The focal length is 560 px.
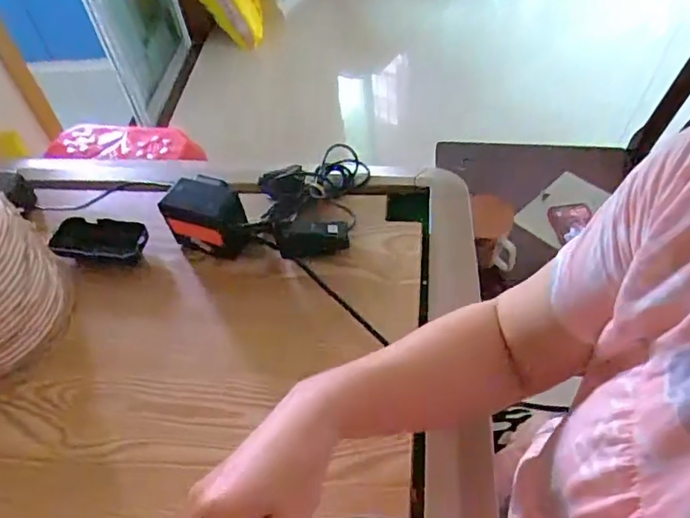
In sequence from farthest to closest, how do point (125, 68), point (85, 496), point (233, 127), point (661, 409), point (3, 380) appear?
point (125, 68)
point (233, 127)
point (3, 380)
point (85, 496)
point (661, 409)

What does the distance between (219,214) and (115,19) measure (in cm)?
177.2

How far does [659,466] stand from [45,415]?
50.6 cm

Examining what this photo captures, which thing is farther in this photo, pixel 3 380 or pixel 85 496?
pixel 3 380

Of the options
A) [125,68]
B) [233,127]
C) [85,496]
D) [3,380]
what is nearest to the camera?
[85,496]

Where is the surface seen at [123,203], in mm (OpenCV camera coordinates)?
(-269, -67, 681)

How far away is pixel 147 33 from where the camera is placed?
6.759 ft

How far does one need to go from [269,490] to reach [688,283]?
0.24 metres

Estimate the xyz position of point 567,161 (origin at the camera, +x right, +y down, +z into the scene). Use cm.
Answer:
(50.2, -22.0, 126.6)

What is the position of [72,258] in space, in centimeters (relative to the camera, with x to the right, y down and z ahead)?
(-30.6, 0.0, 63.1)

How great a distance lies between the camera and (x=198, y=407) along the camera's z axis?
518 mm

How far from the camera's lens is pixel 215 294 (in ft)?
1.96

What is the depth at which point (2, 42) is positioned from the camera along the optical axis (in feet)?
4.39

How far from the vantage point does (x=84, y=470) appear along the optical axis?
1.602 feet

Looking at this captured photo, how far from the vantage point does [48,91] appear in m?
2.29

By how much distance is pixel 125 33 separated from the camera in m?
2.08

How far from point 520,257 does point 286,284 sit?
515mm

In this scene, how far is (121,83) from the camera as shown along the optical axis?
2.28m

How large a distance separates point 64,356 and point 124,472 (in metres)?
0.15

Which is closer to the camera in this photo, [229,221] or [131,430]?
[131,430]

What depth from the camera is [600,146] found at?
49.50 inches

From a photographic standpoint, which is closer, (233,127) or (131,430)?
(131,430)

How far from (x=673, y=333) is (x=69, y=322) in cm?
54.5
